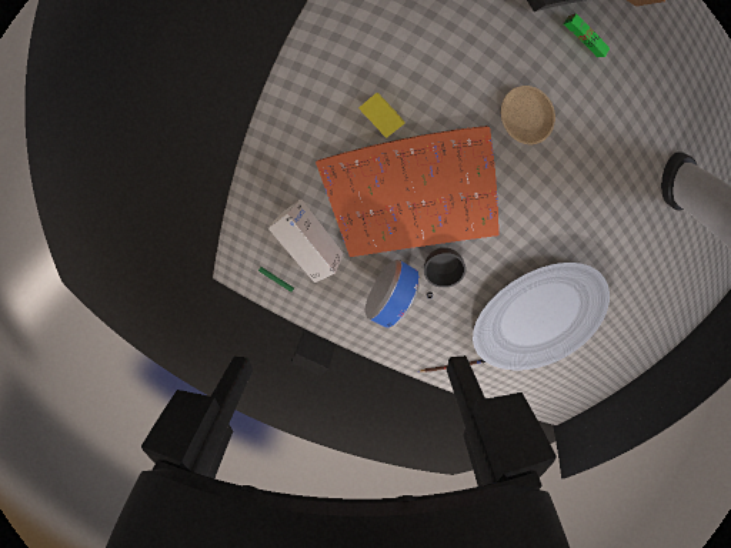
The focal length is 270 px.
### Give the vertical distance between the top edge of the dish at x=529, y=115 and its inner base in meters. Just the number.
0.01

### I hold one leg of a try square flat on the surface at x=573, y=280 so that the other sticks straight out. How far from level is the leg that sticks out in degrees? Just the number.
70

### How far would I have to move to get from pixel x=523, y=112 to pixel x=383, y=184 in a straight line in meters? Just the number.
0.18

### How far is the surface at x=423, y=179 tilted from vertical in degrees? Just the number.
90

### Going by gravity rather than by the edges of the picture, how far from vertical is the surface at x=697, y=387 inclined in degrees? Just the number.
0

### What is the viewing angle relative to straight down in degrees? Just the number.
38

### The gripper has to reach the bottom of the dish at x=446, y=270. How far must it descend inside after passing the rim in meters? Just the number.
0.02

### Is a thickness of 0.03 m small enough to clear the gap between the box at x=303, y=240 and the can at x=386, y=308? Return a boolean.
True

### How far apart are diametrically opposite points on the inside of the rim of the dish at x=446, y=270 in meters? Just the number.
0.05

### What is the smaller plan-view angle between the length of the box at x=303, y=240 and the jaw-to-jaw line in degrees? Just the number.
58

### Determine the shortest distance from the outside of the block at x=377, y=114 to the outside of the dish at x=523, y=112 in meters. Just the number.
0.10

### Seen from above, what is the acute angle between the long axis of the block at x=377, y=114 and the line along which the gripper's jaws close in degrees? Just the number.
49

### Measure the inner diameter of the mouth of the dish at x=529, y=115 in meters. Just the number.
0.06

